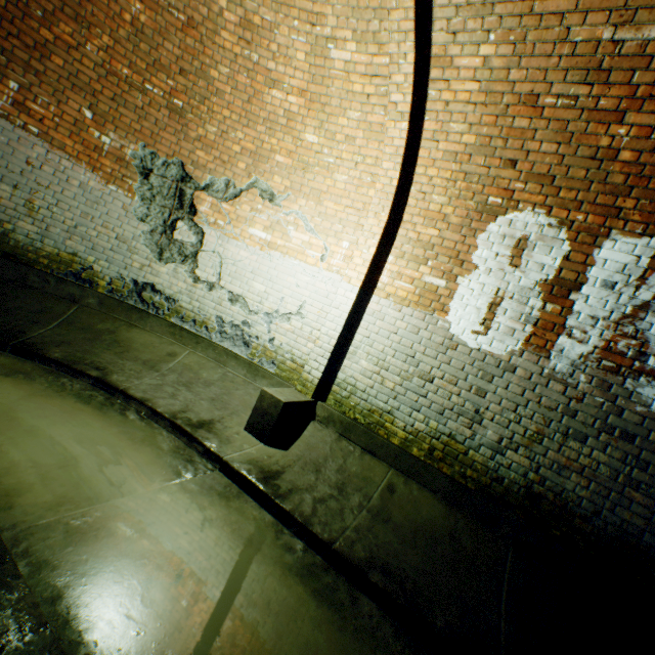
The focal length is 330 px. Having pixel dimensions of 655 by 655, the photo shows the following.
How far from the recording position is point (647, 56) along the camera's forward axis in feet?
8.30

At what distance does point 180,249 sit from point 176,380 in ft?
6.88

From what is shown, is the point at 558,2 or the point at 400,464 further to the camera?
the point at 400,464

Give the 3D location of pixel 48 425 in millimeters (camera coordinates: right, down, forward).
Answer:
(-2270, 796, 2666)

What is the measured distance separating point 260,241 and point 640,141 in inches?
170

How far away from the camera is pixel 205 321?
5.07 metres

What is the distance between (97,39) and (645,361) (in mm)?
7177

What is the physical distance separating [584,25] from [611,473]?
3.82m

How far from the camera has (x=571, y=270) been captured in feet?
11.0

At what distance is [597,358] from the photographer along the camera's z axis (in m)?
3.21

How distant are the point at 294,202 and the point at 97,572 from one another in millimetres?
4477

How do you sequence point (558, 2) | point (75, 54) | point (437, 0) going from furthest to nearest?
point (75, 54) → point (437, 0) → point (558, 2)

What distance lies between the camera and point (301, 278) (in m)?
4.76

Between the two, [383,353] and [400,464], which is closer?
[400,464]

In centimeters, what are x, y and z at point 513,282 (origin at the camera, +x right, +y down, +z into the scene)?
(204, -49, 360)

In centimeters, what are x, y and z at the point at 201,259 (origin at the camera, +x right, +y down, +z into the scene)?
(-197, -106, 510)

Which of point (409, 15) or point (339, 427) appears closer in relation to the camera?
point (409, 15)

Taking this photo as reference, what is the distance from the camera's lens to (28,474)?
212 centimetres

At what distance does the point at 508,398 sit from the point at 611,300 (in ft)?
4.46

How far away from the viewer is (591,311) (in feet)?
10.7

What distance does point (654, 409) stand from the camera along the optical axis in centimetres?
298

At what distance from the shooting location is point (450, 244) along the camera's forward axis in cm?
392

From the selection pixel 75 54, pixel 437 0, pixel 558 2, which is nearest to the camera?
pixel 558 2
